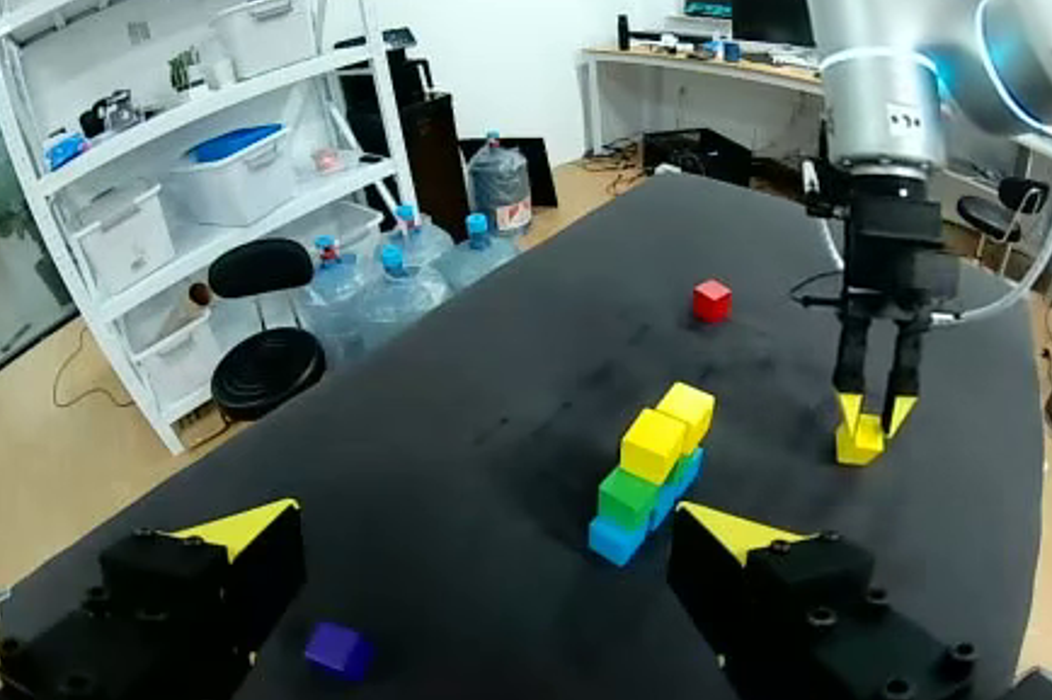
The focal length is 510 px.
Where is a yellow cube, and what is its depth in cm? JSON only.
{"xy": [650, 446], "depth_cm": 28.4}
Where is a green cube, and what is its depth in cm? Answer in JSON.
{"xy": [631, 495], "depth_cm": 29.1}
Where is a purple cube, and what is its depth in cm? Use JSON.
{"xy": [340, 650], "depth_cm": 25.5}
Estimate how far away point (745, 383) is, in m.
0.424
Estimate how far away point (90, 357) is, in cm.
199.9
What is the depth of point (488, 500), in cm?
37.2
